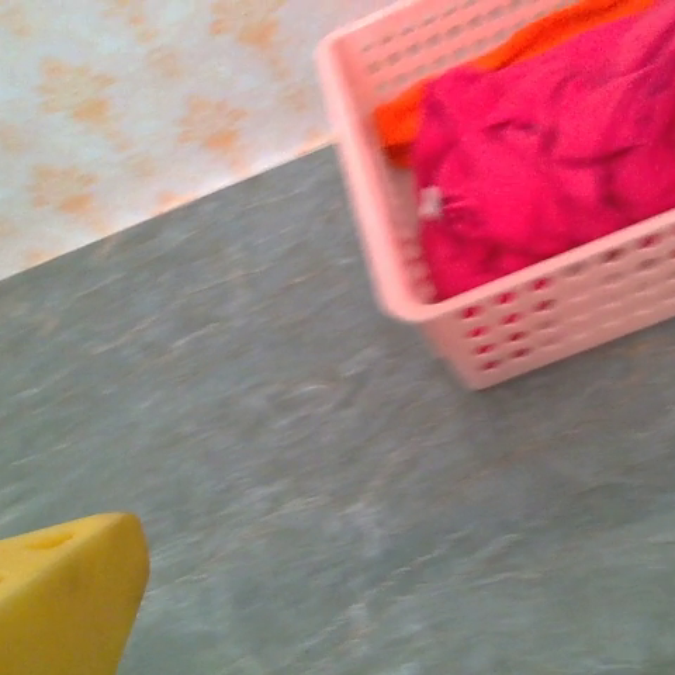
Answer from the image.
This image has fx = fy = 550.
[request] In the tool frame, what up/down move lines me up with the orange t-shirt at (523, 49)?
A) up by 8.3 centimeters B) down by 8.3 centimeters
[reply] A) up by 8.3 centimeters
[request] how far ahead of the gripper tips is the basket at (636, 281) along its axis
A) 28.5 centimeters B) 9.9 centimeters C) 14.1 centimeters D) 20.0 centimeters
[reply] C) 14.1 centimeters
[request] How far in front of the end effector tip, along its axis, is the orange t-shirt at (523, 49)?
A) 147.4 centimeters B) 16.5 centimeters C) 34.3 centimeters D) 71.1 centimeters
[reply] C) 34.3 centimeters
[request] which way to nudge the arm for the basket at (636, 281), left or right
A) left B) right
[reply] B) right
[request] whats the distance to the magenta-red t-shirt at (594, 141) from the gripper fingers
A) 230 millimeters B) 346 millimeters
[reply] A) 230 millimeters
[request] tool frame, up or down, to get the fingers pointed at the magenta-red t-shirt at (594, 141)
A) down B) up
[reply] B) up
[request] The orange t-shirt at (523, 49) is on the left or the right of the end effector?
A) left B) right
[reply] B) right
